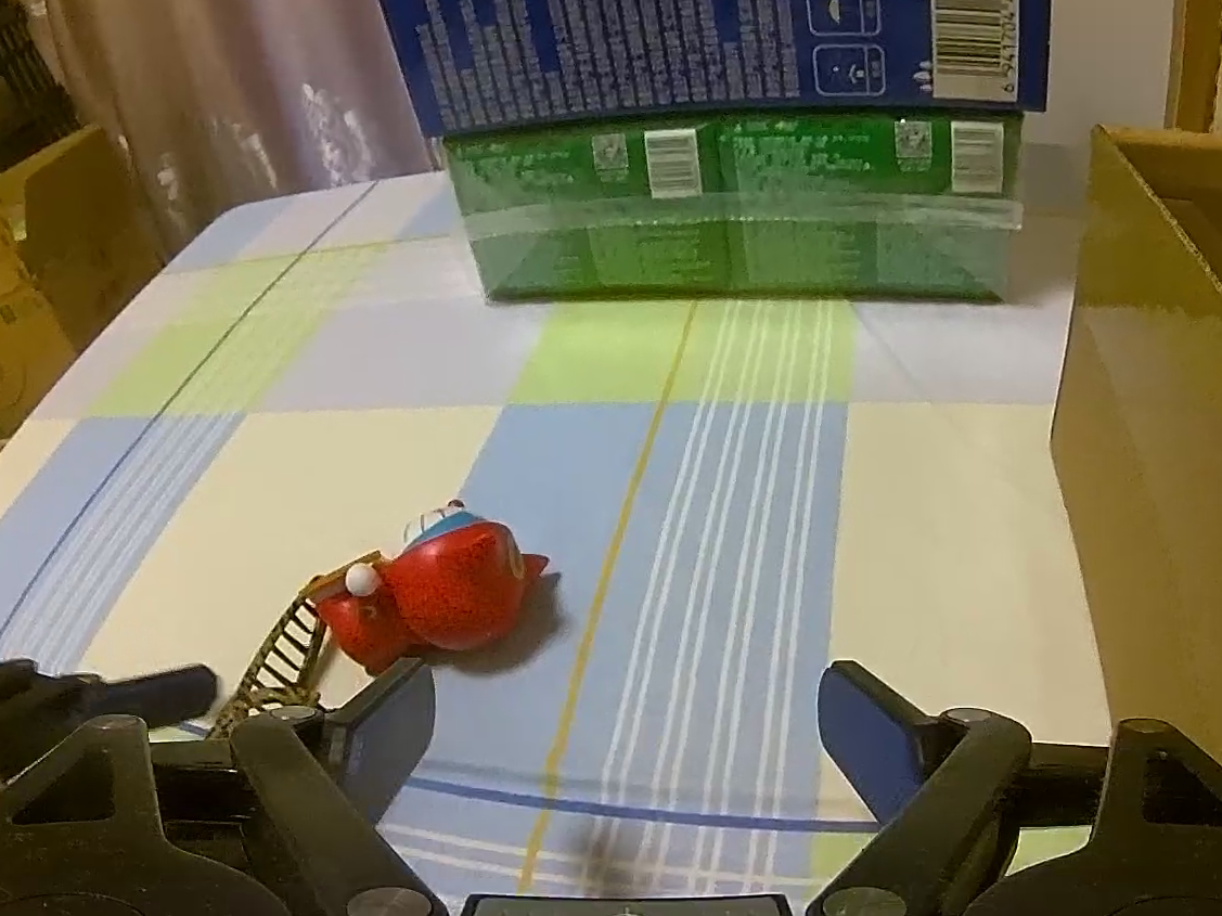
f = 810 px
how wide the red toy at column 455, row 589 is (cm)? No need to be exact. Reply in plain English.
About 4 centimetres, judging by the image.
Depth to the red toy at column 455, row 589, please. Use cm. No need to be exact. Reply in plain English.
23 centimetres.
